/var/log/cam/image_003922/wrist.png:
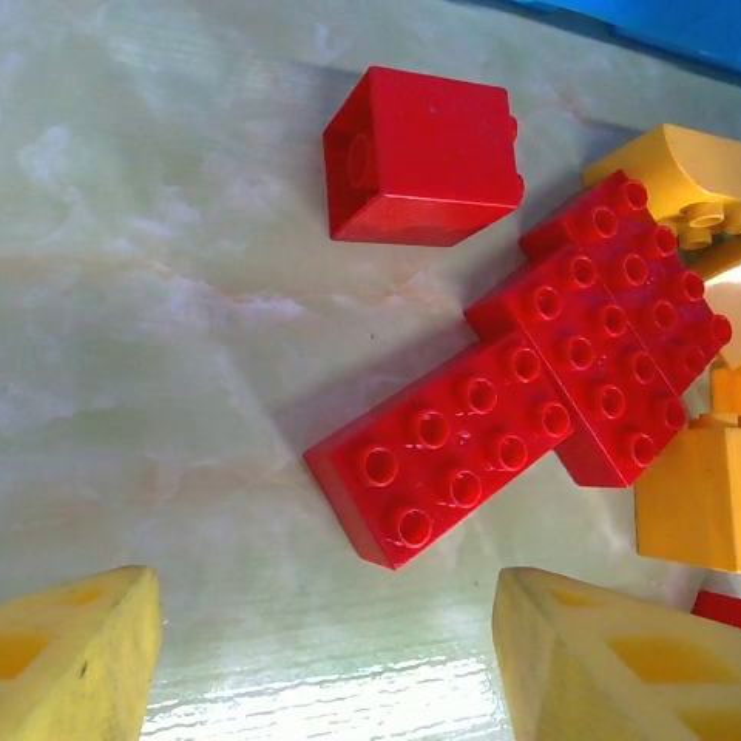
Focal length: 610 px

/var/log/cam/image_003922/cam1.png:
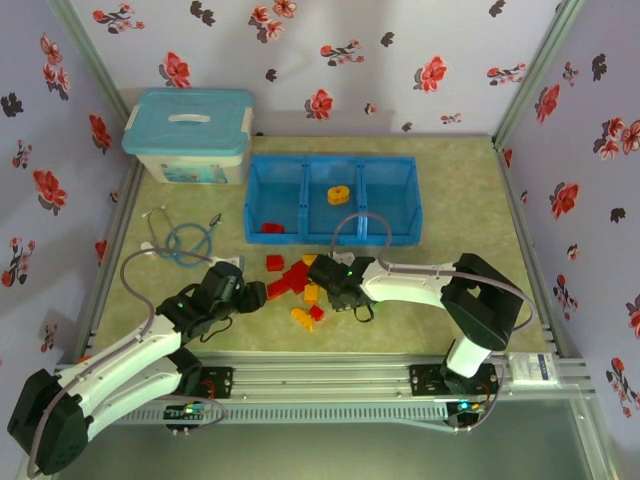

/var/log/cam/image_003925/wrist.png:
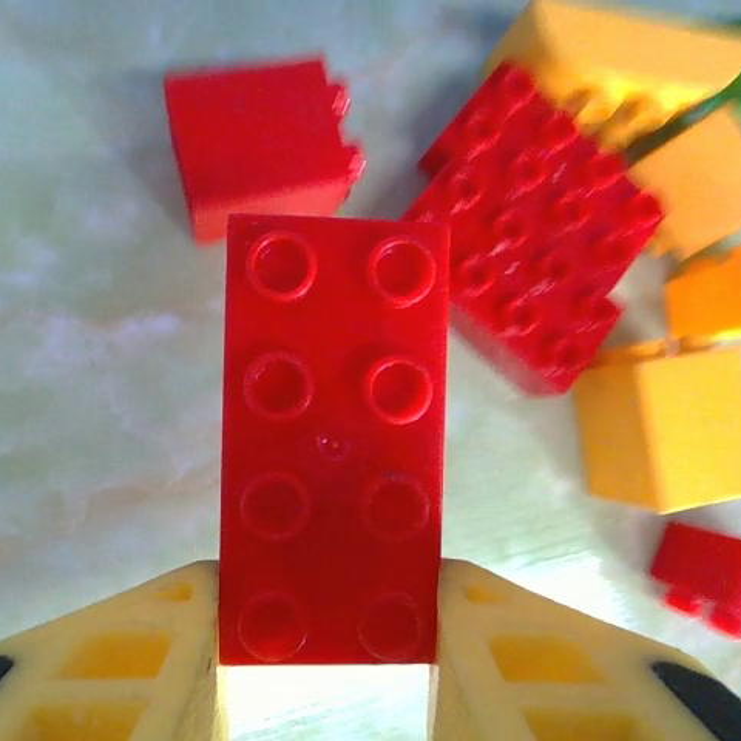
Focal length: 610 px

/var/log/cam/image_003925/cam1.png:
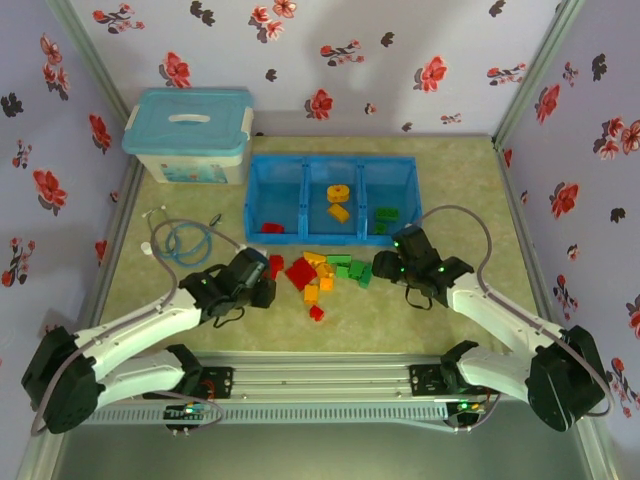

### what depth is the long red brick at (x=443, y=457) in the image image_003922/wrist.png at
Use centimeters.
14.6 centimeters

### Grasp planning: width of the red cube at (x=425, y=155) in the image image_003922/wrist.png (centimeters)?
5.0 centimeters

